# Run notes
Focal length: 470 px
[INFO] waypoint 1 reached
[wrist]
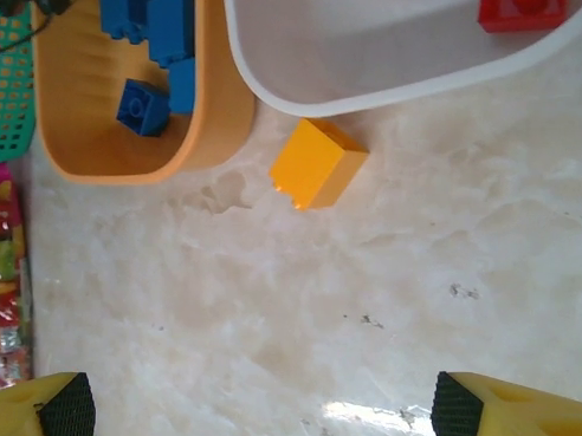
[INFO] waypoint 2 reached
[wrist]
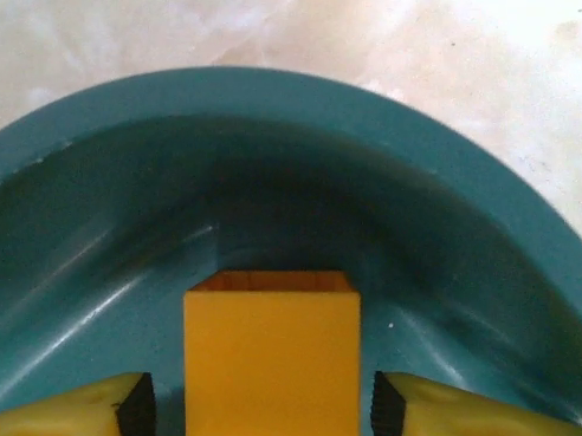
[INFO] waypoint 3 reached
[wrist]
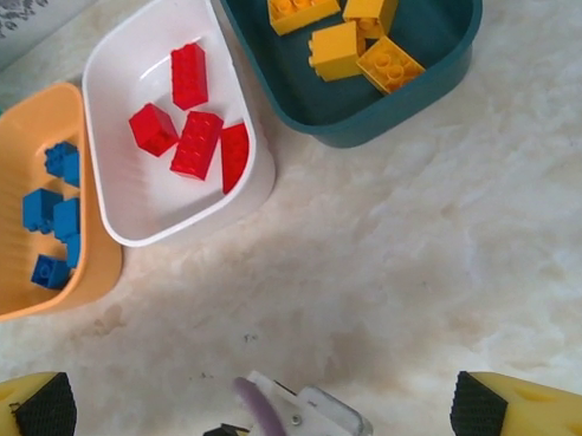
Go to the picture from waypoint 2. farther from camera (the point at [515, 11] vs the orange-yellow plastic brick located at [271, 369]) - The point at [515, 11]
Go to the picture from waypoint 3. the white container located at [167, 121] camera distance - 18.8 inches
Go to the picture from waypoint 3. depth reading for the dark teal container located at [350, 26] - 15.4 inches
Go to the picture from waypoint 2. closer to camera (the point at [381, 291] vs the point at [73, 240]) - The point at [73, 240]
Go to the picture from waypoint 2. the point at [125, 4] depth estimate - 4.6 inches
